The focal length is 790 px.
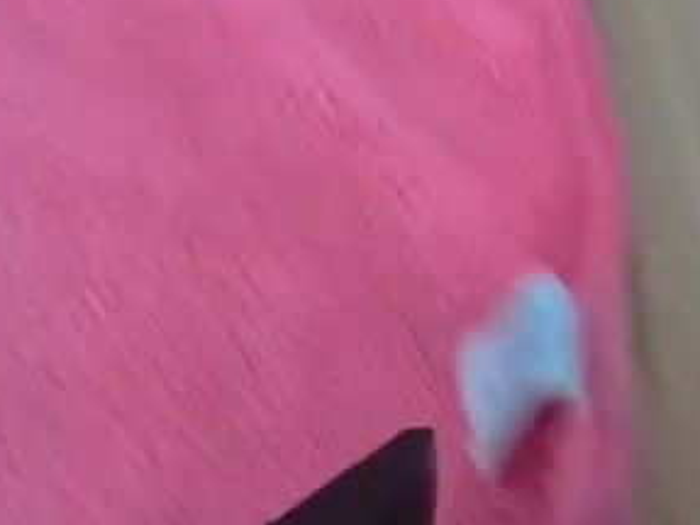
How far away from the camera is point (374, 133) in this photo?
15.3cm

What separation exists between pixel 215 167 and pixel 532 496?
0.08 m

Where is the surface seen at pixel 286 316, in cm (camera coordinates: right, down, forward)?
(-1.0, 1.0, 14.5)

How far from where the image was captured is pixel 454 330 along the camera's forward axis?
0.14 metres

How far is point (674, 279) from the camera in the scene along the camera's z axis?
136 millimetres

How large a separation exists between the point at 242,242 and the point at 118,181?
0.03 m

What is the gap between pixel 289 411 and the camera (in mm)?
139

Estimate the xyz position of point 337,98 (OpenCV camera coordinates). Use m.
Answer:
(-0.001, -0.031, 0.157)

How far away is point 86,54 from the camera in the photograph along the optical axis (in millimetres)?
167

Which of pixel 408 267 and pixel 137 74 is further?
pixel 137 74

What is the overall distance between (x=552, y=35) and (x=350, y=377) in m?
0.08

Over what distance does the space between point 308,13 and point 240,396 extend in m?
0.08

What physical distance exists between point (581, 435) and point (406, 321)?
1.45 inches

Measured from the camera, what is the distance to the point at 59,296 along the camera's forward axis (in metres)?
0.15

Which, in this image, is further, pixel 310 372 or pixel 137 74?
pixel 137 74

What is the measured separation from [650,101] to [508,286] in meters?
0.05

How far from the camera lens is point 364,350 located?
0.14 metres

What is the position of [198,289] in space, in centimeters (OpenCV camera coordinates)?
(-2.6, 0.5, 14.9)

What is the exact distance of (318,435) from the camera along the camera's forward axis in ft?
0.45

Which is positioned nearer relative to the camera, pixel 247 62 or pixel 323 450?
pixel 323 450

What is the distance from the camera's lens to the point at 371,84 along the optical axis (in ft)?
0.51
